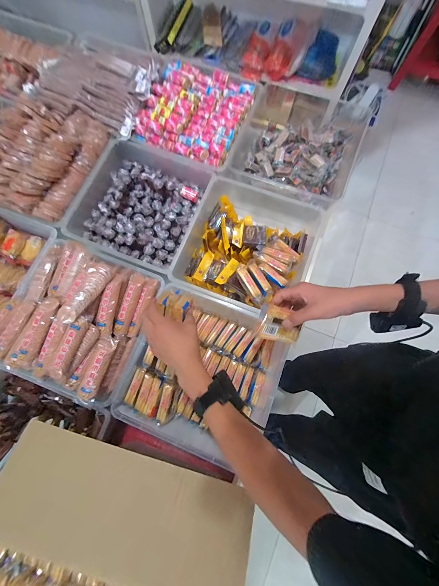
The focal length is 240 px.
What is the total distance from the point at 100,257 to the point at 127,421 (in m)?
0.351

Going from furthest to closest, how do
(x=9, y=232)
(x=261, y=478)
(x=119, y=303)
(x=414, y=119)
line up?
1. (x=414, y=119)
2. (x=9, y=232)
3. (x=119, y=303)
4. (x=261, y=478)

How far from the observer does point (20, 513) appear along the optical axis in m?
0.288

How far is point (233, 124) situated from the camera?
0.614 m

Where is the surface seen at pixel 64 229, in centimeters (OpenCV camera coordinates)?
(-36.0, -14.9, 56.8)

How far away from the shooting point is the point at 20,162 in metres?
0.525

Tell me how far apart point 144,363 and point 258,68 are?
130.0cm

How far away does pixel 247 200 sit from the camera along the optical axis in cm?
70.9

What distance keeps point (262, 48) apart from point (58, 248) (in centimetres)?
116.1

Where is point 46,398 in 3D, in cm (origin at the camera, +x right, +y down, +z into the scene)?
(-39.7, 24.3, 56.2)

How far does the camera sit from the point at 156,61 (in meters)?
0.624

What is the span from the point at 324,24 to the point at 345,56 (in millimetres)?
210

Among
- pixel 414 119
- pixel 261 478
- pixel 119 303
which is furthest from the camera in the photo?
pixel 414 119

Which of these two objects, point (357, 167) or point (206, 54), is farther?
point (357, 167)

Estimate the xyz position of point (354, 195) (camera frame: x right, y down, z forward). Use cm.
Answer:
(81.6, -59.1, 147.4)

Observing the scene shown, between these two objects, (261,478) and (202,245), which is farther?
(202,245)

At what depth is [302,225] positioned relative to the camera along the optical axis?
27.48 inches

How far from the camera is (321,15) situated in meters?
0.973

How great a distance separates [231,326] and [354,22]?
135.2 cm

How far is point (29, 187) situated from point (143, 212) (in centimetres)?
24.3

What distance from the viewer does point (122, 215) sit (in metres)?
0.647

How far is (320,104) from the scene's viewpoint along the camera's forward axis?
3.756 feet

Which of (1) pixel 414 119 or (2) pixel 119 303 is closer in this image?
(2) pixel 119 303
